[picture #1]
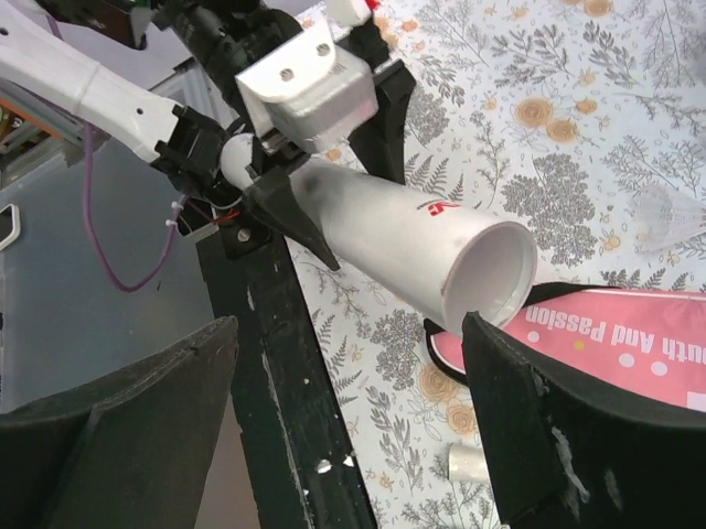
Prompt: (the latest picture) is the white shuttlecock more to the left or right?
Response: right

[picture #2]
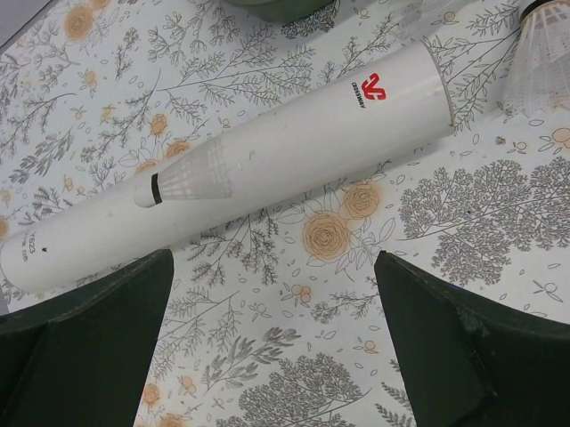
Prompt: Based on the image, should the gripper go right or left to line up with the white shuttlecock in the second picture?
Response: left

